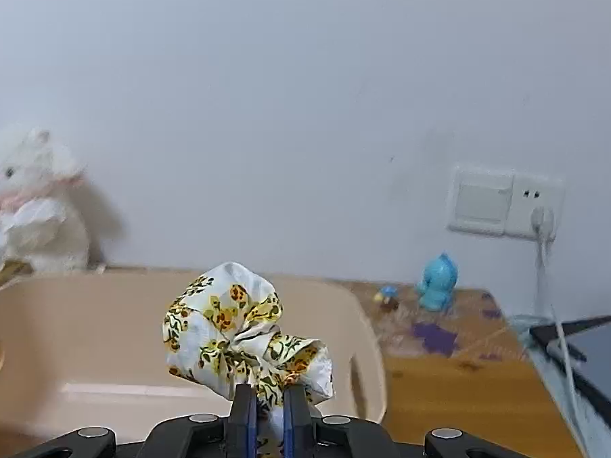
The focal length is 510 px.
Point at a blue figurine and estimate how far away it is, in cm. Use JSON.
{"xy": [440, 274], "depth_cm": 61.2}
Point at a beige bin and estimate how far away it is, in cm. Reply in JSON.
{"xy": [79, 344], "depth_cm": 43.8}
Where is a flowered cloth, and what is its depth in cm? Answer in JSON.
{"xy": [222, 335], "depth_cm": 14.9}
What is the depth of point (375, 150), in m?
0.639
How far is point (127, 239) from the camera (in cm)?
72.2
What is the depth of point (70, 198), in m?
0.701
